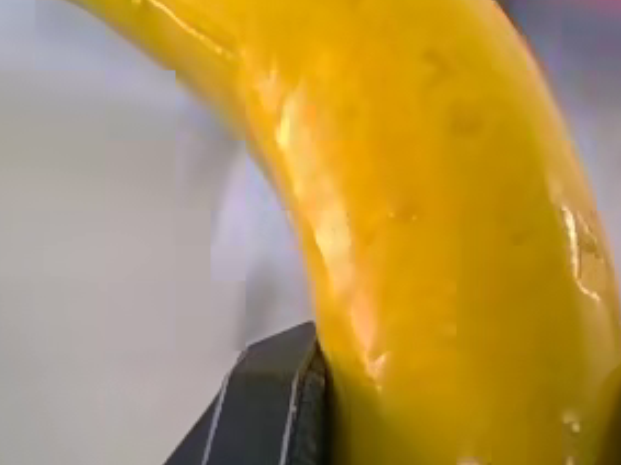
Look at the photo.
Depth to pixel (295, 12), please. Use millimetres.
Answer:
88 mm.
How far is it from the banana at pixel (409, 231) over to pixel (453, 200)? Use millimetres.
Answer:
5 mm.
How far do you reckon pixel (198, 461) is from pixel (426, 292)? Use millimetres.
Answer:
23 mm.
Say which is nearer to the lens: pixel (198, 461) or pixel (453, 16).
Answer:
Pixel (198, 461).
